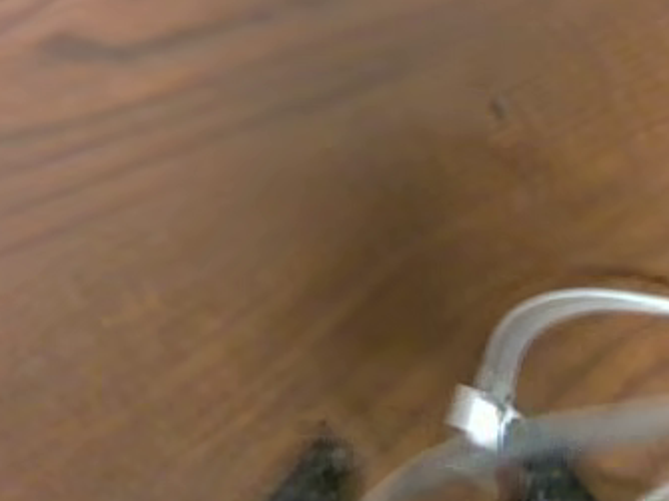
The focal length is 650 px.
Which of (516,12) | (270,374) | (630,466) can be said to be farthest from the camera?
(516,12)

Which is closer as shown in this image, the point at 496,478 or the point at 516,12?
the point at 496,478

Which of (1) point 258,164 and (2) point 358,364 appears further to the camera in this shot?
(1) point 258,164

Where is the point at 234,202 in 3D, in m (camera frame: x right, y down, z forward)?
(-0.037, -0.018, 0.254)

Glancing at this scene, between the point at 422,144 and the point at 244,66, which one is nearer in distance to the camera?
the point at 422,144

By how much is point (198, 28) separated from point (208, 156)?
66mm

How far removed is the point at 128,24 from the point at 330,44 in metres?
0.091

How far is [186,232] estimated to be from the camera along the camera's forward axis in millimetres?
252

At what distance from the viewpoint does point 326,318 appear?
230mm

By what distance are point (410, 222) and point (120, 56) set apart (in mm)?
149

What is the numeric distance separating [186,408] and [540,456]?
11.8 cm

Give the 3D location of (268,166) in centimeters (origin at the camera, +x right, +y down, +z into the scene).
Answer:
(-2.5, -3.3, 25.8)

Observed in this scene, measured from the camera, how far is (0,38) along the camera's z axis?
0.999ft

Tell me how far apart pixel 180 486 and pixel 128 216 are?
103mm

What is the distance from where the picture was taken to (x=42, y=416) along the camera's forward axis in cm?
23.2

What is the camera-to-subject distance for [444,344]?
21.9 cm

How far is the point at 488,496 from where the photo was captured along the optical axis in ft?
0.651

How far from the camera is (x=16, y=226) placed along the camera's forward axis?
0.264 m

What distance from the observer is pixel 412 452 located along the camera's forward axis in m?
0.207

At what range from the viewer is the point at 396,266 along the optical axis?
234mm

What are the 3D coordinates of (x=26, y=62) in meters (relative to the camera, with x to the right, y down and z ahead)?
(-0.131, -0.081, 0.296)

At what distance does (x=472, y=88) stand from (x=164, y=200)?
129 mm

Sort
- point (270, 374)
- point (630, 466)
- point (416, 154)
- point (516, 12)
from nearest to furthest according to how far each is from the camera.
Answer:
point (630, 466)
point (270, 374)
point (416, 154)
point (516, 12)
